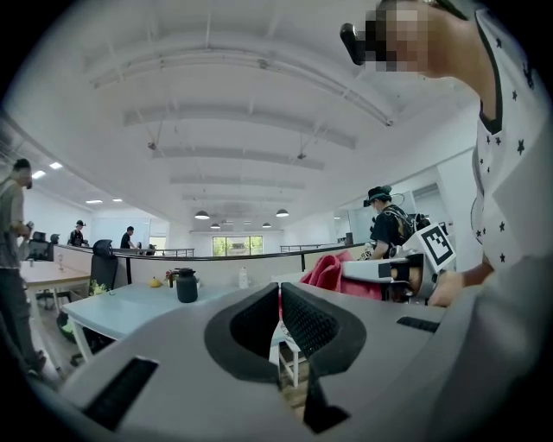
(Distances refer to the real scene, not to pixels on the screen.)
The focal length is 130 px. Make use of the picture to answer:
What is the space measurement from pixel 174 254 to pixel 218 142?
496.8 centimetres

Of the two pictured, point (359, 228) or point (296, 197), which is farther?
point (296, 197)

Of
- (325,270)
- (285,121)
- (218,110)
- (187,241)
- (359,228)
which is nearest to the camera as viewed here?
(325,270)

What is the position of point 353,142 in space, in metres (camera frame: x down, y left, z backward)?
(-2.117, -2.117, -2.964)

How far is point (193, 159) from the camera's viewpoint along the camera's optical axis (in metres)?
3.371

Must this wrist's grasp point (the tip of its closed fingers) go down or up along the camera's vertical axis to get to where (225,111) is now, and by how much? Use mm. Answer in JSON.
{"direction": "up", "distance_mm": 2171}

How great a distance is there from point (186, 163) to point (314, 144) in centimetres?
392.2

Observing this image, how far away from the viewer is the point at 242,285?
100.0cm

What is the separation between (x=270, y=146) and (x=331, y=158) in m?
1.999

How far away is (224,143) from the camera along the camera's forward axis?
3.057 m

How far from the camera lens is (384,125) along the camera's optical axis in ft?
6.621

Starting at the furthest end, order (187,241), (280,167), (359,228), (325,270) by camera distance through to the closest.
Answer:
(187,241)
(359,228)
(280,167)
(325,270)

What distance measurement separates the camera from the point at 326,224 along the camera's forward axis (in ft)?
15.724

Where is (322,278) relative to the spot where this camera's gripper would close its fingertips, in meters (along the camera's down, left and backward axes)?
(0.022, -0.050, -0.042)

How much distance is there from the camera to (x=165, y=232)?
449.6 cm

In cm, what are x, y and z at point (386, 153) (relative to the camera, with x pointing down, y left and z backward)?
(-161.4, -269.1, -242.5)

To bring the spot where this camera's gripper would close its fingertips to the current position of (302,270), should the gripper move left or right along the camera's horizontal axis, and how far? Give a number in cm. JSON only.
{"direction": "right", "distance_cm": 27.5}

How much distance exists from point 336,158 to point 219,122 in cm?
348.7

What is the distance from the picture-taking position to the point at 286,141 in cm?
316.5

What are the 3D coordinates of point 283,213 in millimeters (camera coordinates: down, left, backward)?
(-207, -280, -4967)

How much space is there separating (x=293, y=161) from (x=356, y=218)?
3574 millimetres

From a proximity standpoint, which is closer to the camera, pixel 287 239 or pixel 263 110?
pixel 263 110

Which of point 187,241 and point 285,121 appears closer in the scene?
point 285,121

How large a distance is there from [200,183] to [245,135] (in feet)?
8.788

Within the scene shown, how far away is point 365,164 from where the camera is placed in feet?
9.972

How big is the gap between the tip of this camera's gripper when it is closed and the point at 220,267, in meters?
1.186

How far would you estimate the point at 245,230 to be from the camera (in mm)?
6739
